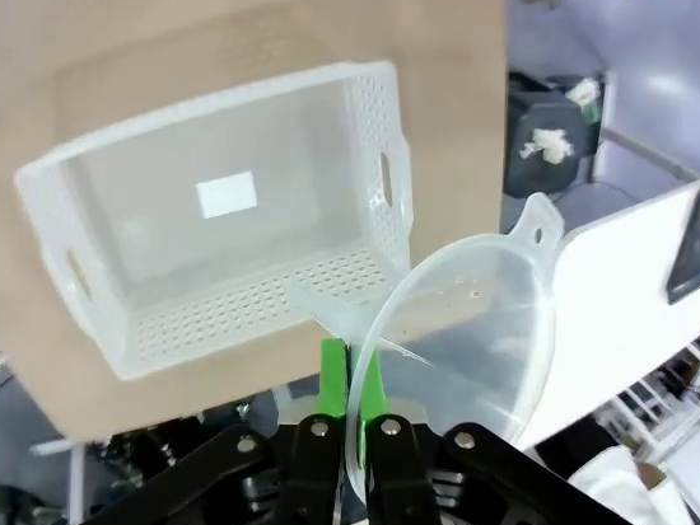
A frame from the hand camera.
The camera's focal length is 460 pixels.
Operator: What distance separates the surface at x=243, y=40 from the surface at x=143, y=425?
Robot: 0.457 m
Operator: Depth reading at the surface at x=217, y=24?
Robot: 0.323 m
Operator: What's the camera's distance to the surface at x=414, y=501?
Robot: 0.081 m
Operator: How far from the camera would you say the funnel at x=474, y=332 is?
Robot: 0.179 m
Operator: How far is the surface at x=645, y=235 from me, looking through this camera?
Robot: 0.706 m
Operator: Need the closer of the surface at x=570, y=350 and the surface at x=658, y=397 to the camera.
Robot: the surface at x=570, y=350
